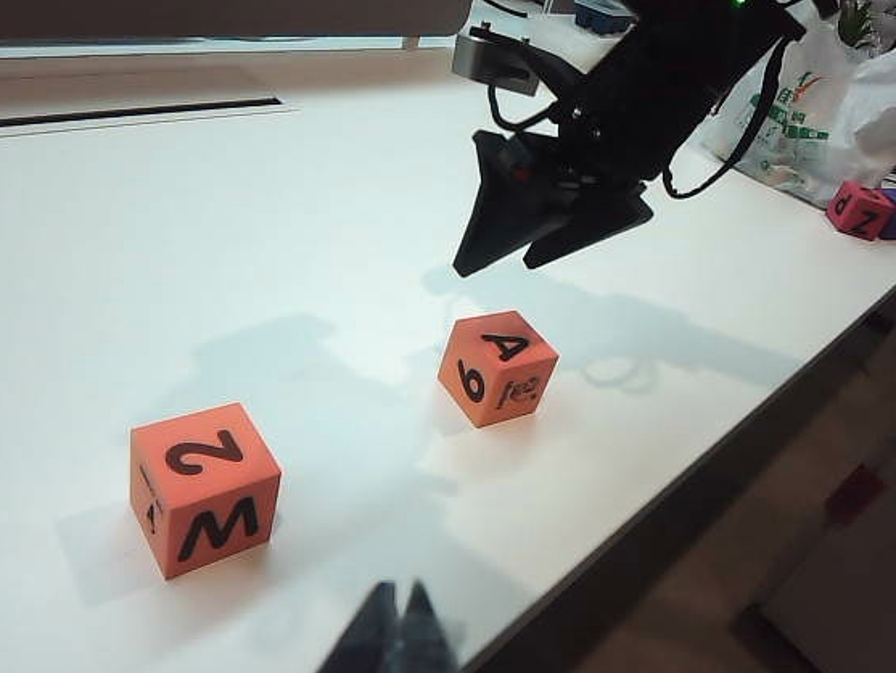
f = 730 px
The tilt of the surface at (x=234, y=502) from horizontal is 90 deg.
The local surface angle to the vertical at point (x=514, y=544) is 90 deg.
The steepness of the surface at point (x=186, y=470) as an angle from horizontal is 2 deg.
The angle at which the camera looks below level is 36 deg.
